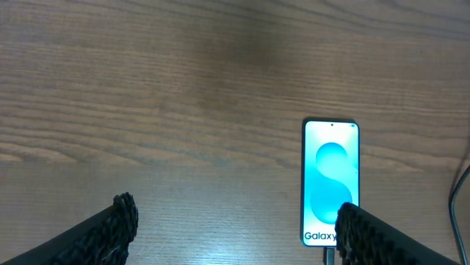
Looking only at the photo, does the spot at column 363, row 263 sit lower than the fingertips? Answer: Yes.
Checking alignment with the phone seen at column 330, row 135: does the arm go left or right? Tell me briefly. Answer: Right for the phone.
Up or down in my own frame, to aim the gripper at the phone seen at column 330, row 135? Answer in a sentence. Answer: Go down.
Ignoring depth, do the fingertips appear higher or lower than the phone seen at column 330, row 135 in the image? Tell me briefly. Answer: In the image, the fingertips appear lower than the phone seen at column 330, row 135.
